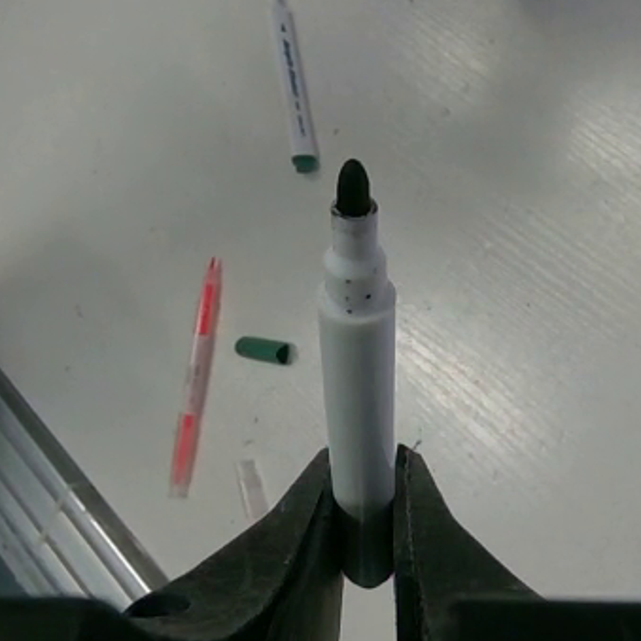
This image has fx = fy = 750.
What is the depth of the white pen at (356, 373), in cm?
10.4
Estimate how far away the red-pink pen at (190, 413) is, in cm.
45.4
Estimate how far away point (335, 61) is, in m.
0.40
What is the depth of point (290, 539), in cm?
9.7
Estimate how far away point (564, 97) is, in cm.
33.8
